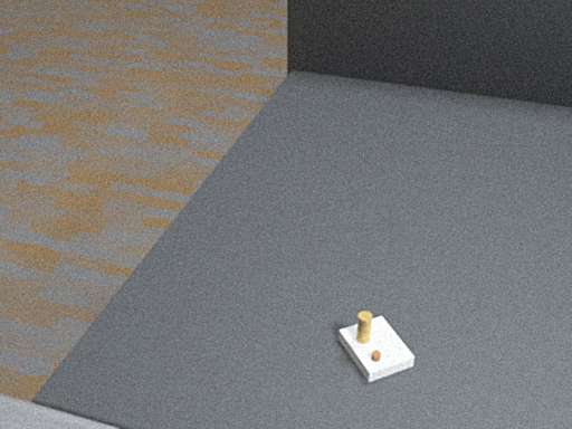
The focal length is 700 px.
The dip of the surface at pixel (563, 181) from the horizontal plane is 0°.
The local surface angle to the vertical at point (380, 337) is 90°.
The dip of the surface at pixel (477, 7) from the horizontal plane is 90°.
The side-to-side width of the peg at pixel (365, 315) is 1.7 centimeters.
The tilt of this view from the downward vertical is 55°.
